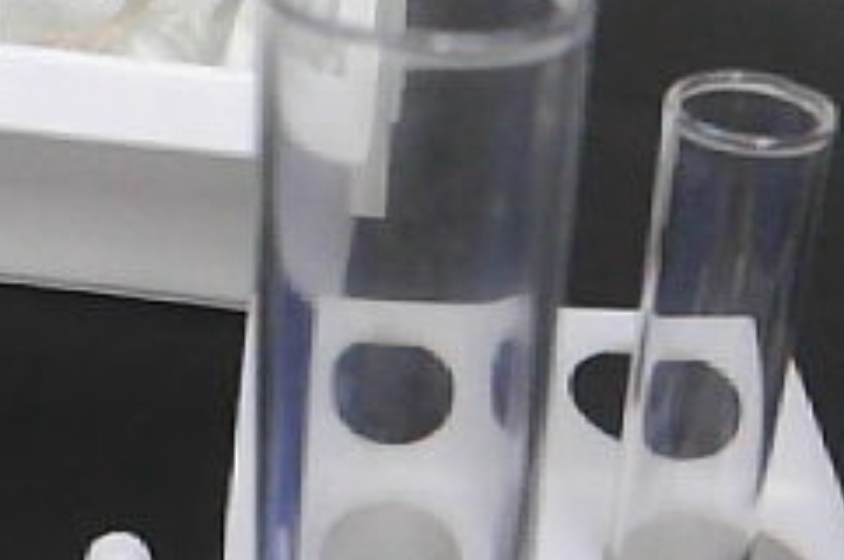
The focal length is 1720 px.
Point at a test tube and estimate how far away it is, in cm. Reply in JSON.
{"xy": [747, 138], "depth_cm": 16.0}
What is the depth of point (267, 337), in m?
0.098
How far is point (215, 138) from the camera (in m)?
0.334
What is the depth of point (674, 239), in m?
0.162
